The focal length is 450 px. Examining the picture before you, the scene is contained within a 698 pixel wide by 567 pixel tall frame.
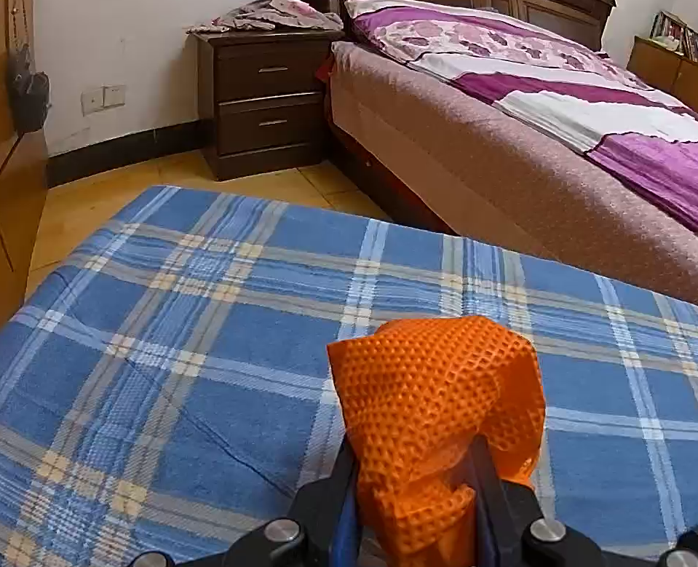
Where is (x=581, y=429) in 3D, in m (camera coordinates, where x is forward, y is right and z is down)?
(0.171, 0.102, 0.064)

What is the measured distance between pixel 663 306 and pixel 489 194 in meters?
0.708

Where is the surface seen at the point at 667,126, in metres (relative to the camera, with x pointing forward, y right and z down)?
(1.085, 0.964, -0.534)

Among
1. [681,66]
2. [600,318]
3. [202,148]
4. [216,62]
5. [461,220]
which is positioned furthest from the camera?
[681,66]

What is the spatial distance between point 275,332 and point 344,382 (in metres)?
0.100

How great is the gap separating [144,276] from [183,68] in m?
1.619

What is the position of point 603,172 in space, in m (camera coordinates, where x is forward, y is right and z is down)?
(0.724, 0.465, -0.222)

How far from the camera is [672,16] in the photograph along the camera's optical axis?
226.6 centimetres

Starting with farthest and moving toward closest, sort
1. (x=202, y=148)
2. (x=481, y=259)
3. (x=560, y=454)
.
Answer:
(x=202, y=148)
(x=481, y=259)
(x=560, y=454)

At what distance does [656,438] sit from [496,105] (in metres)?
0.954

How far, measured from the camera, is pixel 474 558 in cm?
8.3

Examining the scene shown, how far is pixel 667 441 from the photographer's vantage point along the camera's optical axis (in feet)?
0.541

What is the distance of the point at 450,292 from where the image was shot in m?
0.237

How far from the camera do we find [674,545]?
123 millimetres

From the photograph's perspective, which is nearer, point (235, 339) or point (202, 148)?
point (235, 339)

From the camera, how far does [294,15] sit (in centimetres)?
134.8

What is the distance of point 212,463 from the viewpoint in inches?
5.92

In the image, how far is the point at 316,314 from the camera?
0.216 metres

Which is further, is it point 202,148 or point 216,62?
point 202,148

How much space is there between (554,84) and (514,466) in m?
1.392

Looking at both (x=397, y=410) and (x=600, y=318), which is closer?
(x=397, y=410)

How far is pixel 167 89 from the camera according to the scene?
5.018ft

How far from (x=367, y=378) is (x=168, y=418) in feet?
0.332
